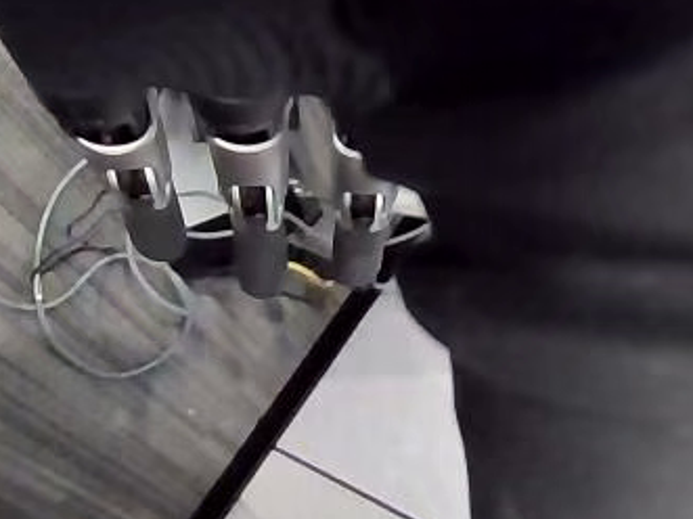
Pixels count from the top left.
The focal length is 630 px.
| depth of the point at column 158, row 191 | 15cm |
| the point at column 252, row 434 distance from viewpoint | 88cm |
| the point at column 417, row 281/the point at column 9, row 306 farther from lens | the point at column 9, row 306 |
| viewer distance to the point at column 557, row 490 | 7cm |
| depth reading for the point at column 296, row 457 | 83cm |
